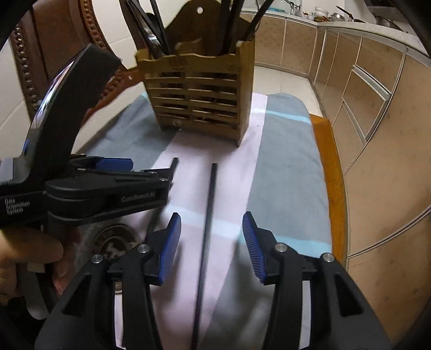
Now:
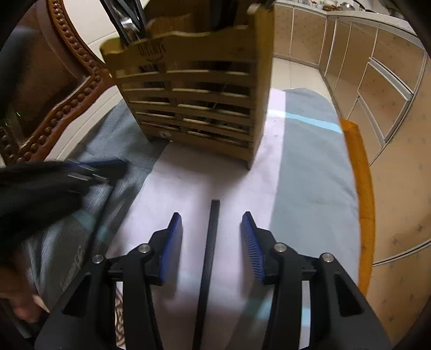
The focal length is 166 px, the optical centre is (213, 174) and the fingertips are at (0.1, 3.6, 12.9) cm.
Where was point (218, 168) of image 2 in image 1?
[215, 146]
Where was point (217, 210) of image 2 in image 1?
[215, 172]
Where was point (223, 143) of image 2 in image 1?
[220, 127]
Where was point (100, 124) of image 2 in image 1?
[118, 116]
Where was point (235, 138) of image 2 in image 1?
[228, 122]
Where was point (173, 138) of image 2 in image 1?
[182, 126]
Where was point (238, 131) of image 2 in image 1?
[230, 117]
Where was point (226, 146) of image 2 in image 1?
[222, 129]
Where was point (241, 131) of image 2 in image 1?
[232, 117]
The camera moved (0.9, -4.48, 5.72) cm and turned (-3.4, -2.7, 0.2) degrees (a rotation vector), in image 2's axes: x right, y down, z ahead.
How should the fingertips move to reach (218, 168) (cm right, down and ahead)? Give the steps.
Same point in image 1: (215, 146)
Lens distortion: small
Corrected for the turn = (215, 146) rotated by (3.4, 2.7, -0.2) degrees = (223, 136)
Disparity in y = 136 − 168 = -32 px
Pixels from centre = 136 − 174 = -38 px
Depth = (focal length × move down − pixels from centre × move ahead) / disparity = (166 × (-4.48) − (-38) × 5.72) / (-32) = (-743.68 − (-217.36)) / (-32) = -526.32 / (-32) = 16.4 cm
Right of the camera = (x − centre x) × depth / focal length = (218 − 213) × 16.4 / 166 = 0.5 cm
Down from the camera = (y − centre y) × depth / focal length = (168 − 174) × 16.4 / 166 = -0.6 cm
Offset = (right, down, depth) − fingertips = (0.5, -0.6, 16.4) − (0.1, 3.6, 12.9) = (0.4, -4.2, 3.5) cm
Between the fingers? no
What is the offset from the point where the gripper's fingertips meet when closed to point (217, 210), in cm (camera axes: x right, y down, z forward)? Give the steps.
Same point in image 1: (215, 172)
Lens distortion: small
Corrected for the turn = (215, 172) rotated by (3.4, 2.7, -0.2) degrees = (223, 162)
Disparity in y = 162 − 210 = -48 px
Pixels from centre = 162 − 174 = -12 px
Depth = (focal length × move down − pixels from centre × move ahead) / disparity = (166 × (-4.48) − (-12) × 5.72) / (-48) = (-743.68 − (-68.64)) / (-48) = -675.04 / (-48) = 14.1 cm
Right of the camera = (x − centre x) × depth / focal length = (217 − 213) × 14.1 / 166 = 0.3 cm
Down from the camera = (y − centre y) × depth / focal length = (210 − 174) × 14.1 / 166 = 3.1 cm
Offset = (right, down, depth) − fingertips = (0.3, 3.1, 14.1) − (0.1, 3.6, 12.9) = (0.2, -0.5, 1.2) cm
Between the fingers? maybe
